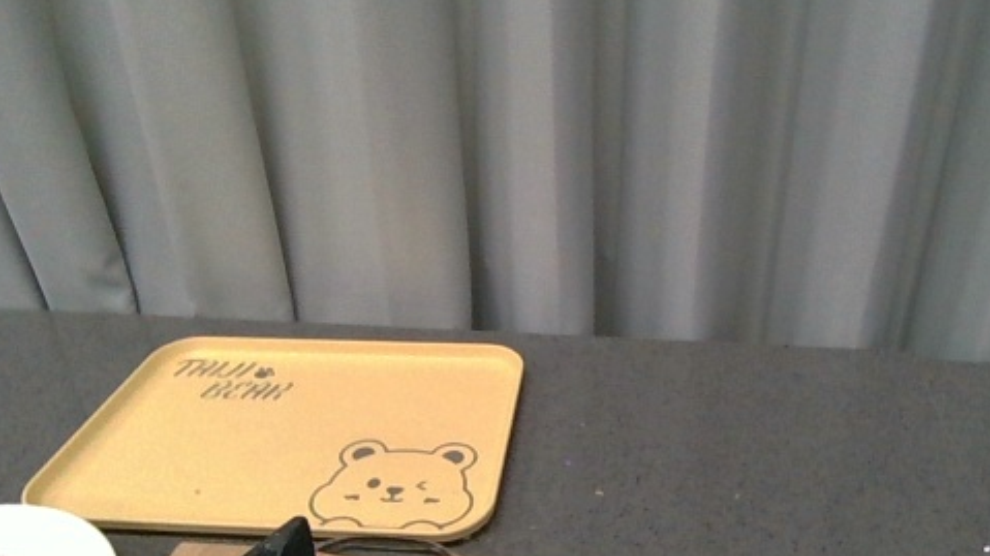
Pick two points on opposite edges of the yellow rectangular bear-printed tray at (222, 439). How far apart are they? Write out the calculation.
Physical size ≈ 31.3 cm
Edges: (75, 432), (506, 444)
Size in pixels = √((506 - 75)² + (444 - 432)²) = 431 px
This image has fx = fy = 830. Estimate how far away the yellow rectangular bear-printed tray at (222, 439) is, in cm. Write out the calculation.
Depth = focal length · physical size / size in pixels = 830 · 31.3 / 431 = 60.3 cm
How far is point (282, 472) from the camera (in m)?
0.564
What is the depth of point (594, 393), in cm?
65.4
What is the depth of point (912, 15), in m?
0.582
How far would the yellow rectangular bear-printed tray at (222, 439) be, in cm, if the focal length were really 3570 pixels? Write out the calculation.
Depth = focal length · physical size / size in pixels = 3570 · 31.3 / 431 = 259.3 cm
